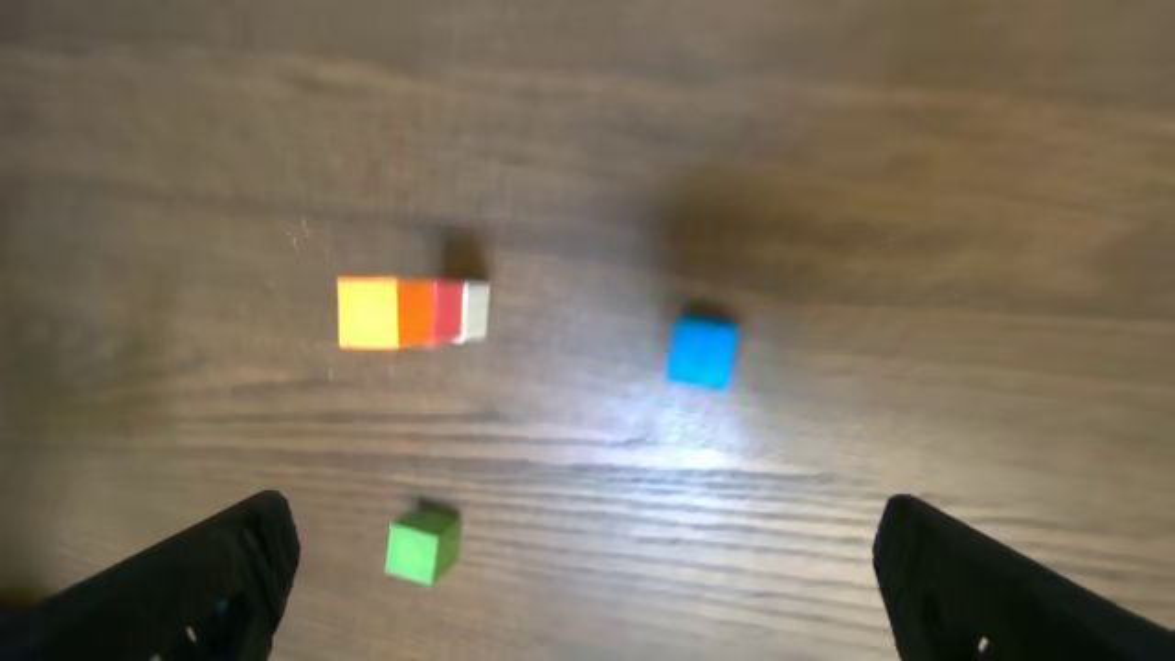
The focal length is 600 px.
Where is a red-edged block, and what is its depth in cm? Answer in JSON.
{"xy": [450, 291], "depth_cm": 26.0}
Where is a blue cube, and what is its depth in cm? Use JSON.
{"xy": [704, 351], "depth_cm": 24.7}
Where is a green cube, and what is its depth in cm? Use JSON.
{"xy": [426, 533], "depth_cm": 28.9}
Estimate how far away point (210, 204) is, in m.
0.333
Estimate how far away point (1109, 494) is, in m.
0.240
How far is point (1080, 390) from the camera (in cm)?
23.9
